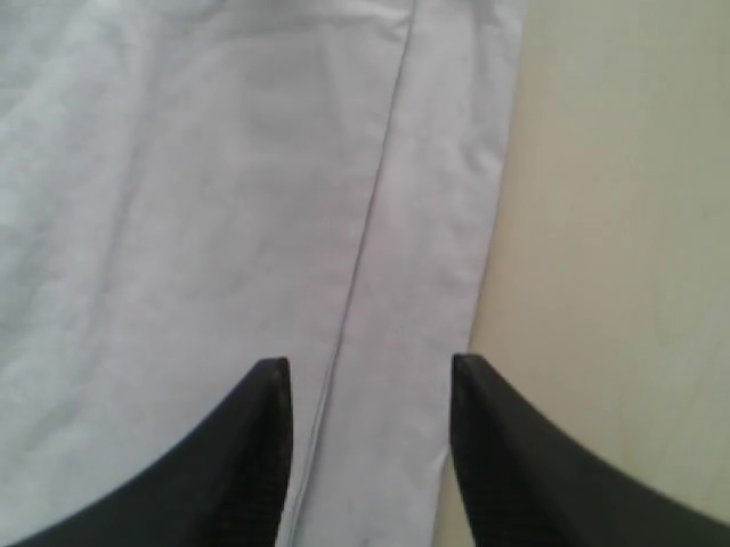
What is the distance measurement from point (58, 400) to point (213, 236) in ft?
0.366

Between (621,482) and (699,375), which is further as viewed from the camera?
(699,375)

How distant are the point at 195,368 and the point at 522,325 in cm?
13.5

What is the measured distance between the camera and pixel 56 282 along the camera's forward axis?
252mm

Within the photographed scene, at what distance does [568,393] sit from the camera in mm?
199

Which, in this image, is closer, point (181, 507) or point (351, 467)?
point (181, 507)

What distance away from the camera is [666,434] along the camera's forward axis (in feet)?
0.623

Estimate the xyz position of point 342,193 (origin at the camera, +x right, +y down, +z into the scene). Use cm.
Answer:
(-0.8, -2.2, 22.1)

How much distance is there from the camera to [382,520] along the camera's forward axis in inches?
8.68

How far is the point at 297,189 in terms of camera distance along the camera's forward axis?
22.6cm

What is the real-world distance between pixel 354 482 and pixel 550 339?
0.311 ft

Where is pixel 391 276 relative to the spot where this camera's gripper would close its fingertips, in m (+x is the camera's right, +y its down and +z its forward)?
(0.009, -0.021, 0.097)

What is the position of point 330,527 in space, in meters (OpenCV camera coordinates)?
(-0.013, 0.111, 0.226)

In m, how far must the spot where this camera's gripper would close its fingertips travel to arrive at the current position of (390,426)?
0.106

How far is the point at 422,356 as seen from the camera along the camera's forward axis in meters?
0.214

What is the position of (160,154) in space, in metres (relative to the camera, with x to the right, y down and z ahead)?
(-0.088, -0.041, 0.244)

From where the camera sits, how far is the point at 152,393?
24.6cm

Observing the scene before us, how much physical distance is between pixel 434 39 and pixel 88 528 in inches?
7.51

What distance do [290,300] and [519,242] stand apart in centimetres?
9.3

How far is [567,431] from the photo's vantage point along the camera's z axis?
200 millimetres

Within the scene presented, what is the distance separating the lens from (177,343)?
241 mm

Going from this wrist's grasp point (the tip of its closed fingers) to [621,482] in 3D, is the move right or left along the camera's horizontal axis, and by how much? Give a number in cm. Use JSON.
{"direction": "right", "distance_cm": 3.1}

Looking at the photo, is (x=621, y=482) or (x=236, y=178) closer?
(x=621, y=482)

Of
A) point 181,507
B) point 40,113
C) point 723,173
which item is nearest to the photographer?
point 181,507

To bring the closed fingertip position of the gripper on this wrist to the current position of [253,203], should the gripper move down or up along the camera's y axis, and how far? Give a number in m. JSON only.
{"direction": "up", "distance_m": 0.050}

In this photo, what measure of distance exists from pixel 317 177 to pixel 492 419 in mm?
152

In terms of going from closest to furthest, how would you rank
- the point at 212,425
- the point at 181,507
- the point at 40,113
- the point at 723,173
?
the point at 181,507 < the point at 212,425 < the point at 723,173 < the point at 40,113
